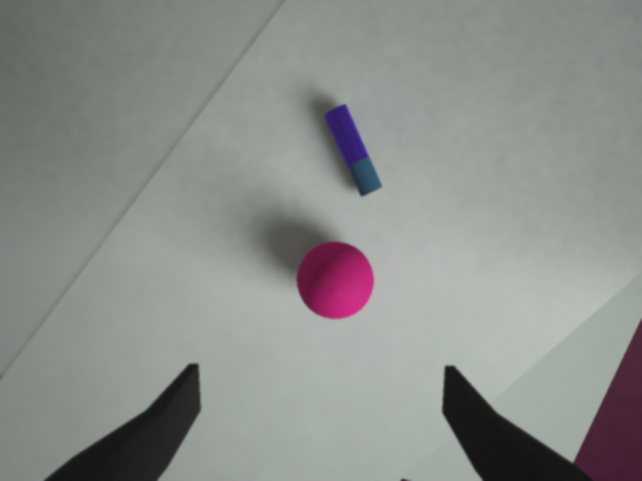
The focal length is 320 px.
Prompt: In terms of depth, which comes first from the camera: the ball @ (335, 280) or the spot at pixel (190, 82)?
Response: ball @ (335, 280)

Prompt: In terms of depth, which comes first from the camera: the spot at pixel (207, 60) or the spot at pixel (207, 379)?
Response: spot at pixel (207, 60)

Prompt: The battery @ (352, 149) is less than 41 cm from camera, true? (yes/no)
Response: Yes.

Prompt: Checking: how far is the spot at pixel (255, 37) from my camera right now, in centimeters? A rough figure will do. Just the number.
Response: 23

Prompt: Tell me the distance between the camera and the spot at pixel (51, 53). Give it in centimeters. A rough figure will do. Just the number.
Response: 24

